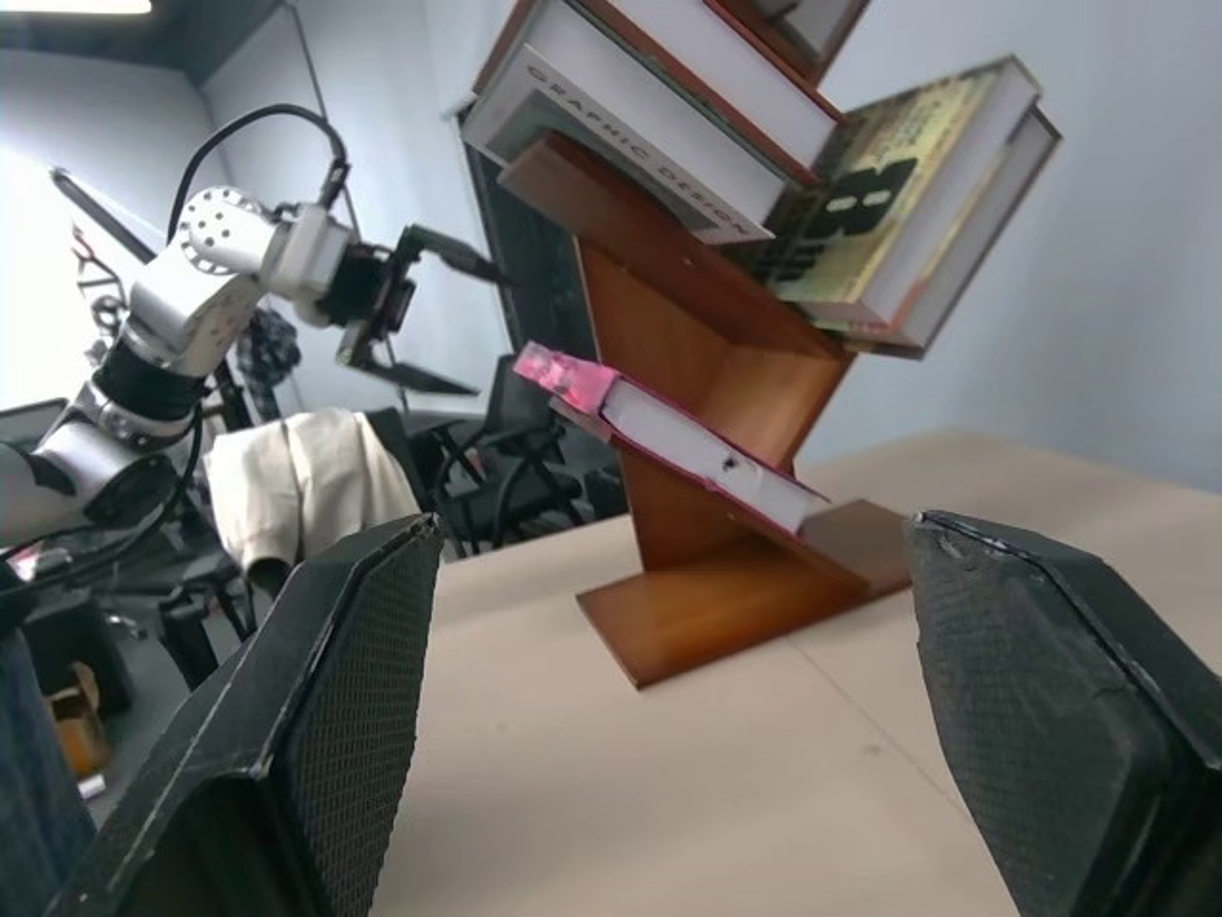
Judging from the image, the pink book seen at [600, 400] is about 23 centimeters long.
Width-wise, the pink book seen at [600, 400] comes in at 4 centimeters.
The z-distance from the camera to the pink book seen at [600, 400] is 47 centimeters.
